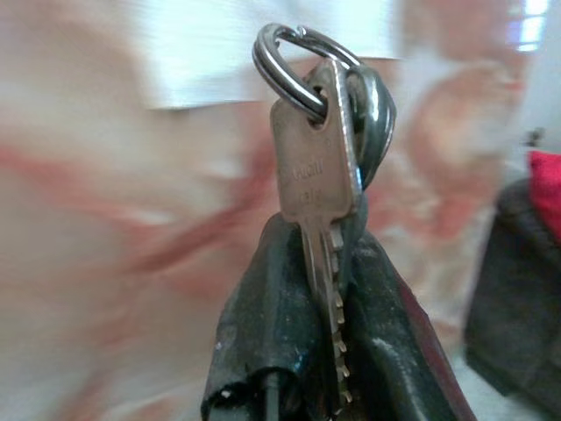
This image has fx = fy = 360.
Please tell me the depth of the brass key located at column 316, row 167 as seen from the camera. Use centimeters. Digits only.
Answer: 6.6
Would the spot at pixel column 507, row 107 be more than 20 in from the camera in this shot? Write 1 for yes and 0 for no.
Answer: 0
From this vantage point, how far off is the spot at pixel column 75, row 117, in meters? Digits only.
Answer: 0.085
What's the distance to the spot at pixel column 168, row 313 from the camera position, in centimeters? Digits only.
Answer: 12.0
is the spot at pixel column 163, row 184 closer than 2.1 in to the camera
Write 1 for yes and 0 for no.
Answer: 0
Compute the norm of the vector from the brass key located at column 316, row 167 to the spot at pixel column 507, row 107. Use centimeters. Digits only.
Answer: 19.5
